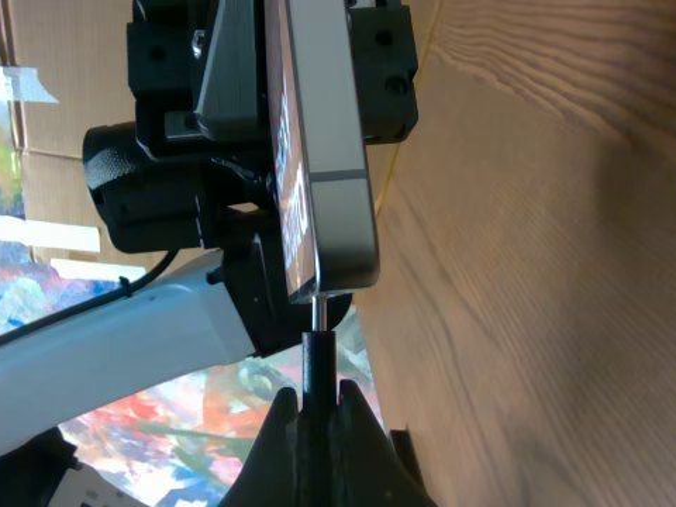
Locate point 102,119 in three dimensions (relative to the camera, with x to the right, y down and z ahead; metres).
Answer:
(-0.372, -0.212, 0.692)

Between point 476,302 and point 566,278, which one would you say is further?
point 476,302

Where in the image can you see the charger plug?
(313, 338)

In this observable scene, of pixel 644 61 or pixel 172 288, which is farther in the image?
pixel 644 61

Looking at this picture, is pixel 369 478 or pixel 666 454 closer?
pixel 369 478

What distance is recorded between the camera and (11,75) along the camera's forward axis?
0.650 m

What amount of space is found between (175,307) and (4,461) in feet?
0.525

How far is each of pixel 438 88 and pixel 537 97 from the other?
244 mm

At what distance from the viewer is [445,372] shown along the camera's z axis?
19.01 inches

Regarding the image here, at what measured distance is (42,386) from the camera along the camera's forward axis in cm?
24.8

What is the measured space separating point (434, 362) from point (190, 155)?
41.0cm

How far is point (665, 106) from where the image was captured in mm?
267

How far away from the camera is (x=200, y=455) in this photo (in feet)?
3.666

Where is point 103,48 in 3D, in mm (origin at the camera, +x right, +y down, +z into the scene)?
(-345, -302, 643)

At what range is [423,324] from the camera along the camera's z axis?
55.7 centimetres

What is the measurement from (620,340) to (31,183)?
0.837 metres

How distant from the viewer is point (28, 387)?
0.247 metres

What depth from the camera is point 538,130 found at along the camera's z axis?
0.382 meters
